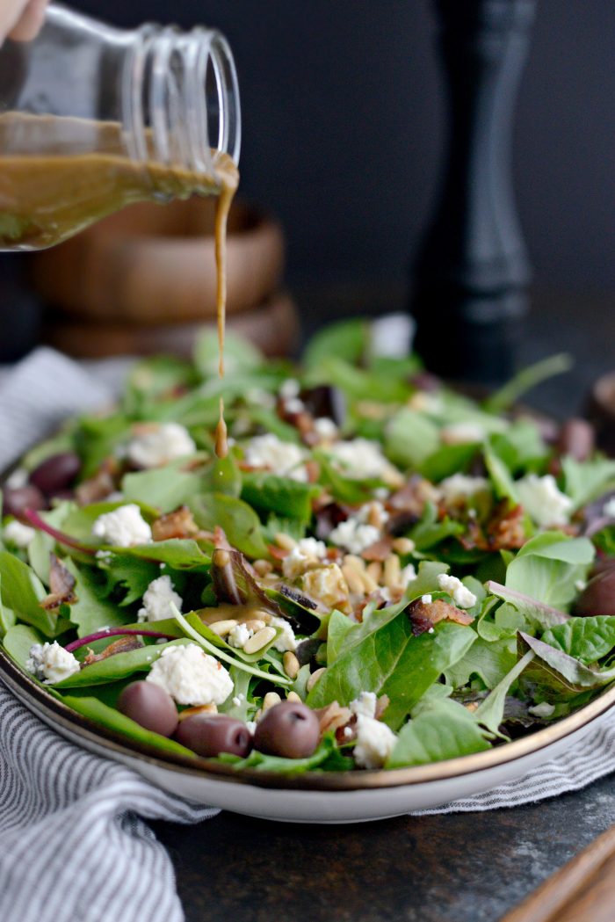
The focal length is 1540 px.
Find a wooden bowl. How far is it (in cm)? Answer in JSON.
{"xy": [162, 264], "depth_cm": 80.6}
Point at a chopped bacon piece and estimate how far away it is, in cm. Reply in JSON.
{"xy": [434, 615], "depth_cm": 49.8}
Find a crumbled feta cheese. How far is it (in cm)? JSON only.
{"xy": [191, 676], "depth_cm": 47.6}
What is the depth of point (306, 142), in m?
1.10
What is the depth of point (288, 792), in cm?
44.3
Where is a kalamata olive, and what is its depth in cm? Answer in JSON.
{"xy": [214, 735], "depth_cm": 46.2}
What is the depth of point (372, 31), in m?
1.04
